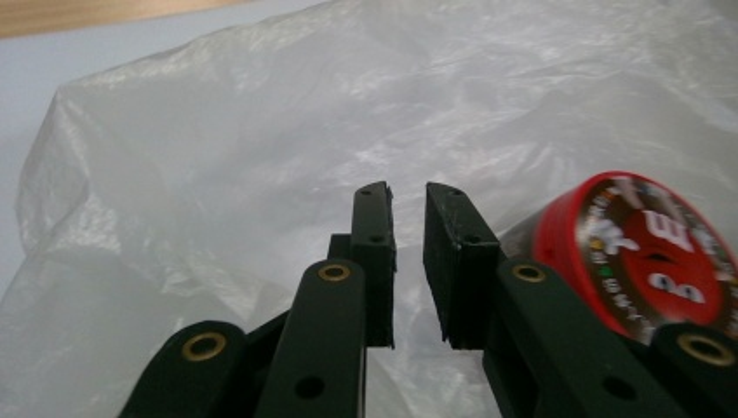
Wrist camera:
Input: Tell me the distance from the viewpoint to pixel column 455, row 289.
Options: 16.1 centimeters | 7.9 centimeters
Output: 7.9 centimeters
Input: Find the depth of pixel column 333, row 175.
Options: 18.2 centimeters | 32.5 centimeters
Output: 18.2 centimeters
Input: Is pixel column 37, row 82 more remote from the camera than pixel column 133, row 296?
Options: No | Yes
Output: Yes
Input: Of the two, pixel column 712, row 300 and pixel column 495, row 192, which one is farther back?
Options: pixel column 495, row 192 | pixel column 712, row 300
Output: pixel column 495, row 192
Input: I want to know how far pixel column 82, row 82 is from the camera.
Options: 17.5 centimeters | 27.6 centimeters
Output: 17.5 centimeters
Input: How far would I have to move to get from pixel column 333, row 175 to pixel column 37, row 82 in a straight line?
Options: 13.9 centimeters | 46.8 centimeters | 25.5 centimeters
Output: 13.9 centimeters
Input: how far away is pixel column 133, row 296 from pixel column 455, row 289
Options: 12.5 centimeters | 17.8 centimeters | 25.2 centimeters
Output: 12.5 centimeters
